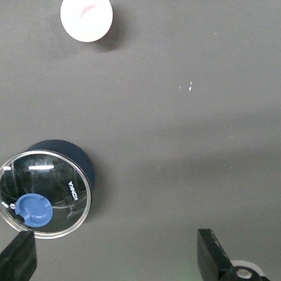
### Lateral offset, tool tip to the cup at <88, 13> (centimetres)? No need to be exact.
Probably 6 centimetres to the left.

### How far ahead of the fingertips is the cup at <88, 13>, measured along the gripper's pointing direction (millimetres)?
271 millimetres along the approach axis.

